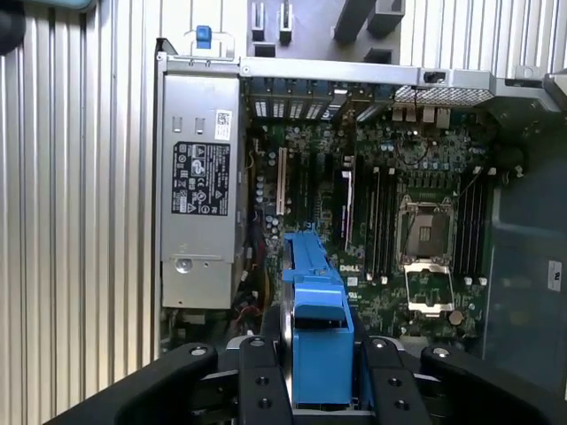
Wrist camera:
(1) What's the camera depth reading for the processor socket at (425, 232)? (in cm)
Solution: 47.3 centimetres.
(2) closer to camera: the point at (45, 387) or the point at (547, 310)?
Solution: The point at (547, 310).
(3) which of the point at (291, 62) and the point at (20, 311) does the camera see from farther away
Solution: The point at (20, 311).
